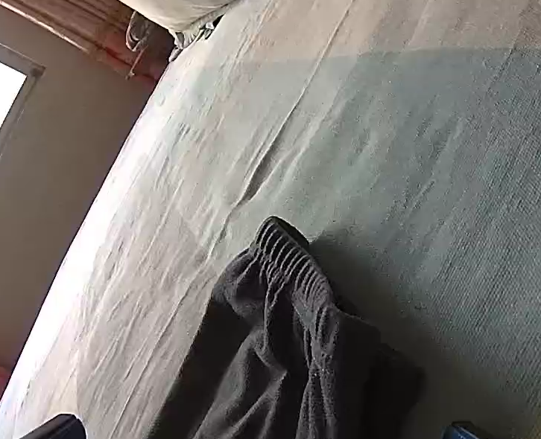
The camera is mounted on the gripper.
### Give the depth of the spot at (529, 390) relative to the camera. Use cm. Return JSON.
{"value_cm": 12}

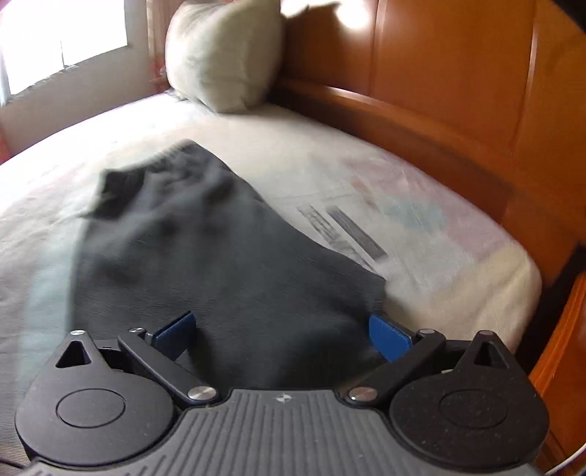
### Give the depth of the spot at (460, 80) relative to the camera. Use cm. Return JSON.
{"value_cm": 21}

